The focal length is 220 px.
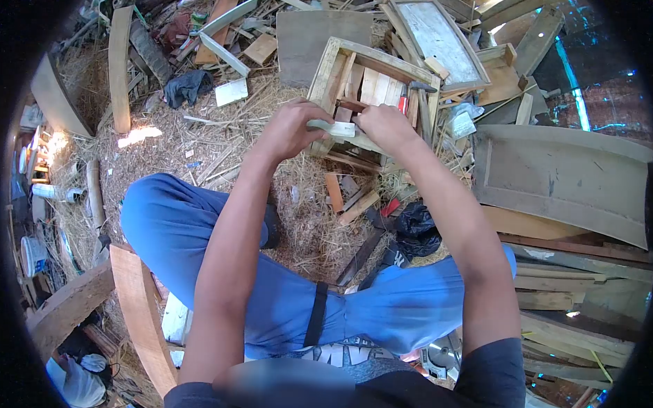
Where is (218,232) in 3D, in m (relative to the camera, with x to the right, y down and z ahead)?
(-0.151, 0.038, 0.269)

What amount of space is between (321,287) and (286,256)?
28.0 cm

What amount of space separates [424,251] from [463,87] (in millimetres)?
528

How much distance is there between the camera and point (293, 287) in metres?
0.39

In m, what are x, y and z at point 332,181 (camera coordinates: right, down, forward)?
(0.018, -0.070, 0.656)

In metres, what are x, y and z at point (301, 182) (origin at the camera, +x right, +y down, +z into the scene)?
(-0.077, -0.068, 0.669)

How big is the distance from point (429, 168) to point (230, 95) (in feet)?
2.27

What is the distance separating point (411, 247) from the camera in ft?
2.20

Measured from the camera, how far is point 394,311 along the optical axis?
37.0 centimetres

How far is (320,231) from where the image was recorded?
2.266 ft

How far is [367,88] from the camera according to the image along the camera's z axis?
43.6cm

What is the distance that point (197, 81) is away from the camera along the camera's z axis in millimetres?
578

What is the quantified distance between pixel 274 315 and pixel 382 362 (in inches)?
8.25

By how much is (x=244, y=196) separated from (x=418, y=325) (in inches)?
16.12

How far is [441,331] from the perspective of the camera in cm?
35.6

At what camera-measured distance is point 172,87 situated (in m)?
0.53

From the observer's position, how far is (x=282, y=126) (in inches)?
12.20

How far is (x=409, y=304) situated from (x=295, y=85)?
71.4 cm
